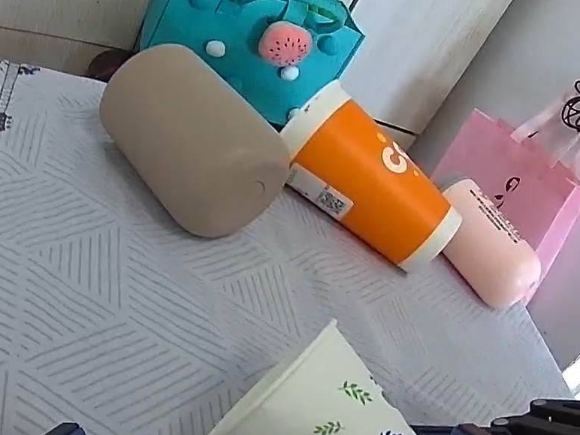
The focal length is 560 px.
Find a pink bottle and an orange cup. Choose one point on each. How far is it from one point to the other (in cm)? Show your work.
Pink bottle: at (487, 249), depth ≈ 41.8 cm
Orange cup: at (349, 167), depth ≈ 36.4 cm
Difference across the image ≈ 12.9 cm
Depth difference = 41.8 − 36.4 = 5.4 cm
Straight-line distance = √(difference across the image² + depth difference²) = √(12.9² + 5.4²) = 14.0 cm
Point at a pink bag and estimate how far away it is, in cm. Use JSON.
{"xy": [541, 194], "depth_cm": 86.2}
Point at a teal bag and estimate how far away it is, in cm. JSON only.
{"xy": [274, 35], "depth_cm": 69.3}
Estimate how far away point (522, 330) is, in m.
0.45
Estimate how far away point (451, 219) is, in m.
0.37
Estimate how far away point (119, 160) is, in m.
0.33
